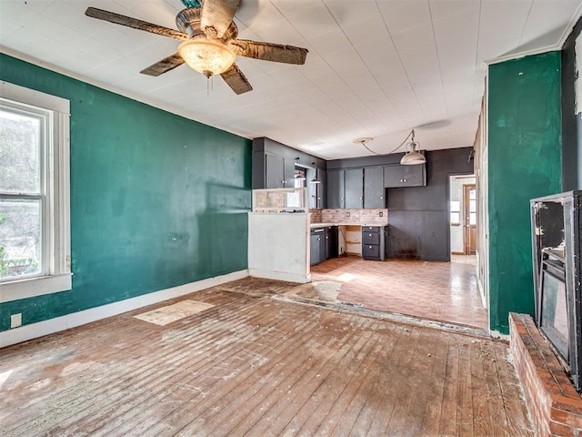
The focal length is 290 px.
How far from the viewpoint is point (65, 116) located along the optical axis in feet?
10.00

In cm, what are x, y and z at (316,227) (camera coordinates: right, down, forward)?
(62, 21, 686)

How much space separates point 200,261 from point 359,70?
11.7 ft

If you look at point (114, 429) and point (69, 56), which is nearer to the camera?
point (114, 429)

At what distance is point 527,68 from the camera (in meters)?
2.65

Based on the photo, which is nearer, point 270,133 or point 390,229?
point 270,133

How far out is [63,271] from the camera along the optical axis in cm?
302

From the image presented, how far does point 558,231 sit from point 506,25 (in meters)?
1.64

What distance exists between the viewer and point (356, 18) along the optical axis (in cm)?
216

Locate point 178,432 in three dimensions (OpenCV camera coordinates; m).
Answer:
(-0.63, 1.21, 1.62)

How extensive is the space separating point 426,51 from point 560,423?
279 centimetres

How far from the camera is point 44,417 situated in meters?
1.75

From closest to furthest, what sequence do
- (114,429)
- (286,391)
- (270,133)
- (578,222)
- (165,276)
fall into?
(578,222) → (114,429) → (286,391) → (165,276) → (270,133)

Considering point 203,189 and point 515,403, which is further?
point 203,189

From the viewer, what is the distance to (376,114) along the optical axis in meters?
4.28

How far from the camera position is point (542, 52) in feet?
8.48

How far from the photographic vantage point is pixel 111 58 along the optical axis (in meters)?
2.77

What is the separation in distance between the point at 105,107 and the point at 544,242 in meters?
4.51

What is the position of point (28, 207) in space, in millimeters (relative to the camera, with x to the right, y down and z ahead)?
(-2620, -114, 2867)

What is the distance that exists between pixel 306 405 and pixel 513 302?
2205 mm

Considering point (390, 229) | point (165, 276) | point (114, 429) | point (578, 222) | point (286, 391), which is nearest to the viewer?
point (578, 222)

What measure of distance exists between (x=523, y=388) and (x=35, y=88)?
4.86 metres

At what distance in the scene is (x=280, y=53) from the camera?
2070 mm
